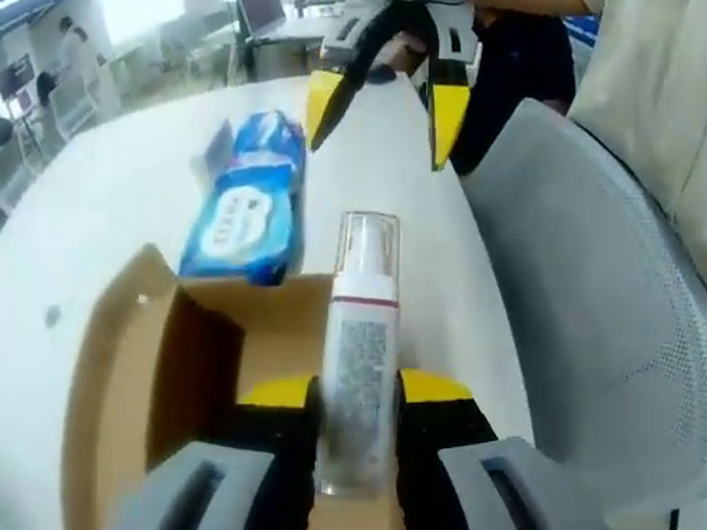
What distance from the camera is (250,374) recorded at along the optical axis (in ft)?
0.82

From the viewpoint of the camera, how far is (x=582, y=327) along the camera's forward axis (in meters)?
0.22

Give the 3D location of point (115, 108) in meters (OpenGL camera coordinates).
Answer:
(-2.951, 1.835, -2.472)

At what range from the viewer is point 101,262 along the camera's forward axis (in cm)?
33.4

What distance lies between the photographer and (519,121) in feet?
0.97

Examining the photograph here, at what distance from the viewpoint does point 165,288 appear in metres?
0.22

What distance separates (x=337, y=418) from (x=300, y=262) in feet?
0.79

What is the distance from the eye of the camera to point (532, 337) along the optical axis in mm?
281

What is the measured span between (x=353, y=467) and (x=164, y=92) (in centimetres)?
430.2

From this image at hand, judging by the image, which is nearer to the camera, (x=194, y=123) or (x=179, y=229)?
(x=179, y=229)

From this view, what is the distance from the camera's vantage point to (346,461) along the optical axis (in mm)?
91

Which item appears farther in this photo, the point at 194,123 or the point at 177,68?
the point at 177,68

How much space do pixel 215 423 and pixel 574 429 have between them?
32.4cm

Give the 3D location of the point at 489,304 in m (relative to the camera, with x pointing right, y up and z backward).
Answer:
(0.138, -0.042, -0.285)

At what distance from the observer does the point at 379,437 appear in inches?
3.68

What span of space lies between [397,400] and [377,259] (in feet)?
0.18

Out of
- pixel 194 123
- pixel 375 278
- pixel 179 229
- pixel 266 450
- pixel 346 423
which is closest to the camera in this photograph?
pixel 266 450
